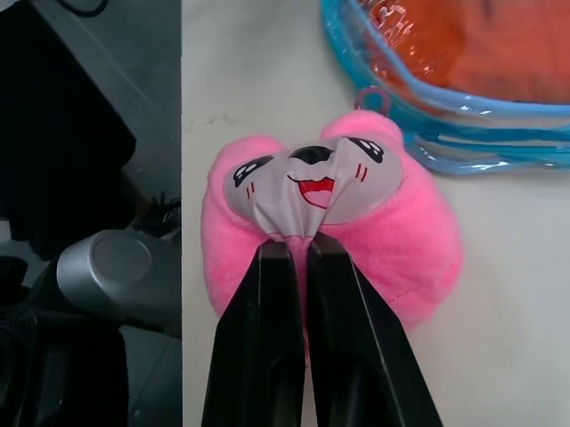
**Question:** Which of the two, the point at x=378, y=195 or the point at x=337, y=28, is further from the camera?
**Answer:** point at x=337, y=28

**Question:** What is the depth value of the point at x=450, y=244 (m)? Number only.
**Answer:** 0.104

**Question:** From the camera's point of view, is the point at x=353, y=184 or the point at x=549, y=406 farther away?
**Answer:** point at x=549, y=406

